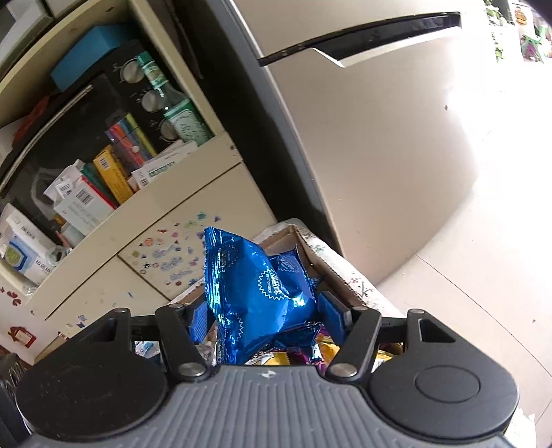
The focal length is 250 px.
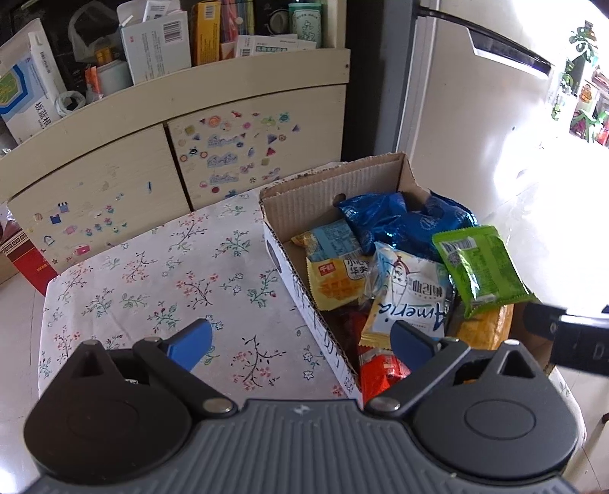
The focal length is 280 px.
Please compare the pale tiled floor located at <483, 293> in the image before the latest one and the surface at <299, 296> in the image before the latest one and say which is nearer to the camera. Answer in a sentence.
That would be the surface at <299, 296> in the image before the latest one.
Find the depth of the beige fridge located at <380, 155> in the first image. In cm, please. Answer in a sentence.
It's roughly 38.2 cm from the lens.
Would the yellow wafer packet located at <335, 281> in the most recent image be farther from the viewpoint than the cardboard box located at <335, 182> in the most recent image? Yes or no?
no
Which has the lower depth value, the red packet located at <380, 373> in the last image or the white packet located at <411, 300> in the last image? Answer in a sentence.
The closer one is the red packet.
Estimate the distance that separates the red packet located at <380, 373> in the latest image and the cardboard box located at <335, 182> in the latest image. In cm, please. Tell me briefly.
roughly 21.1 cm
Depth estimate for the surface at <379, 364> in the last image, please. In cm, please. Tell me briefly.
About 17.5 cm.
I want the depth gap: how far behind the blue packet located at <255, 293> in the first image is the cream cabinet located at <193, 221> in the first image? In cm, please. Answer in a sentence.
The cream cabinet located at <193, 221> in the first image is 31.2 cm farther back.
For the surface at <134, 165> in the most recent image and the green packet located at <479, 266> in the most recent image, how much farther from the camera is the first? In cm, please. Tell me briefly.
11.6 cm.
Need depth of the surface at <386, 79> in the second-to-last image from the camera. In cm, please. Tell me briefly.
31.1 cm from the camera.
